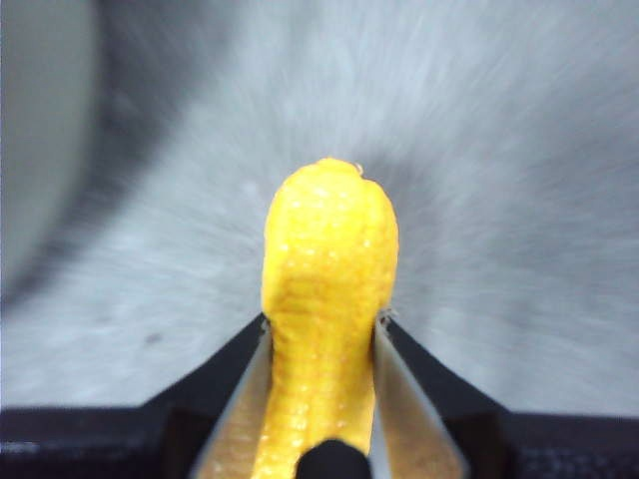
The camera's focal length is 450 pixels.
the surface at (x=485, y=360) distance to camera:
0.183 m
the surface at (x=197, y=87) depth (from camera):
0.201 m
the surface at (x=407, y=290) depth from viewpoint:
0.187 m
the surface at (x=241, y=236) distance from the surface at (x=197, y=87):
0.070 m
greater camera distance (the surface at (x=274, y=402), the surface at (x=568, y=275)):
the surface at (x=568, y=275)
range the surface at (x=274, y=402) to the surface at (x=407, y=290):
0.084 m
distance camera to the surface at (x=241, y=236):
0.194 m
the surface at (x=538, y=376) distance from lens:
0.181 m
